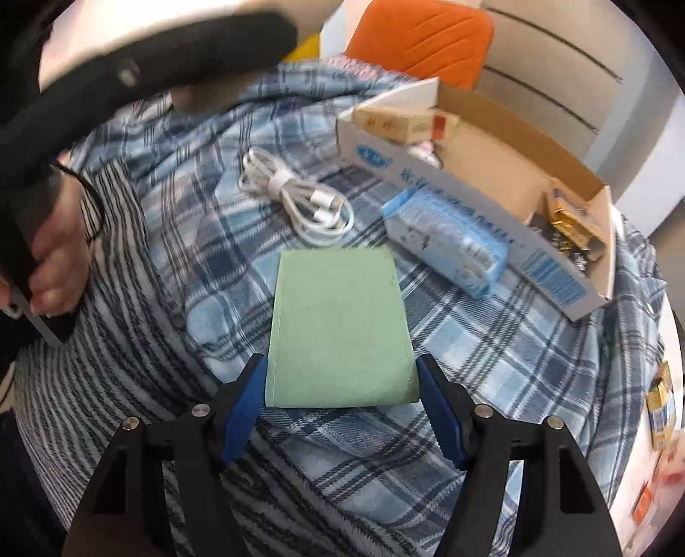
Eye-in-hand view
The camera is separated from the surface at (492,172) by 204 mm.
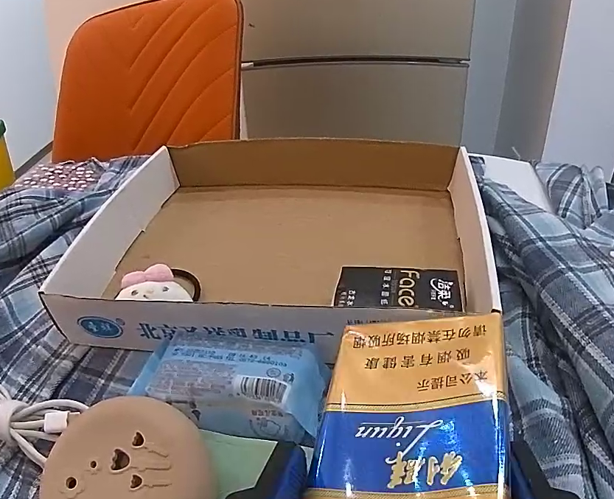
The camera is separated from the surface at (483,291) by 204 mm.
